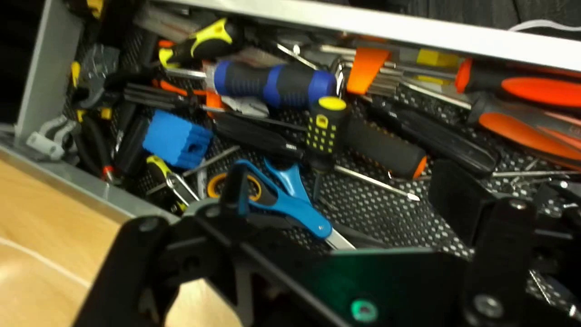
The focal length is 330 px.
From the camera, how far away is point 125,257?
0.09 m

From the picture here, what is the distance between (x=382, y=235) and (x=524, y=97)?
6.56 inches

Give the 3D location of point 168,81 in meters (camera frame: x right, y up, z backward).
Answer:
(-0.142, 0.096, -0.385)

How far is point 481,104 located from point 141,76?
354mm

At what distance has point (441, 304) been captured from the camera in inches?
2.91

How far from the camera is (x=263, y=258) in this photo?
0.08 m

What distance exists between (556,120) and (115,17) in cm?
46.0

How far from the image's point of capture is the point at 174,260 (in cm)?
10.1

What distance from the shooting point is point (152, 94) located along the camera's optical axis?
37.1 cm

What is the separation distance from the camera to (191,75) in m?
0.35

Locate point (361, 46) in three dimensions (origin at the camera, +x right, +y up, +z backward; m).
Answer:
(0.064, 0.108, -0.304)

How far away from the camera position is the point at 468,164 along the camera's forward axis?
29.5 cm

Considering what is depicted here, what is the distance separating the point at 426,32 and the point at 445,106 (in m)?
0.10

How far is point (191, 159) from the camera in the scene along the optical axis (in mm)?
361

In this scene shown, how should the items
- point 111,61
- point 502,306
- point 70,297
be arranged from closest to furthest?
point 502,306
point 70,297
point 111,61

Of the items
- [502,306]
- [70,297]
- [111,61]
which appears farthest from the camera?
[111,61]

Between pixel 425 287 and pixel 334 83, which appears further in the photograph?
pixel 334 83

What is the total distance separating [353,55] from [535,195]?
20.0 cm

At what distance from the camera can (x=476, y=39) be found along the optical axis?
0.23m

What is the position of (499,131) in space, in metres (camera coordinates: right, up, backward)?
(0.179, 0.029, -0.286)

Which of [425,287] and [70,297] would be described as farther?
[70,297]

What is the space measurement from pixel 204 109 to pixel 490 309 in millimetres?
330

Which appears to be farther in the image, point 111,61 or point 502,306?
point 111,61
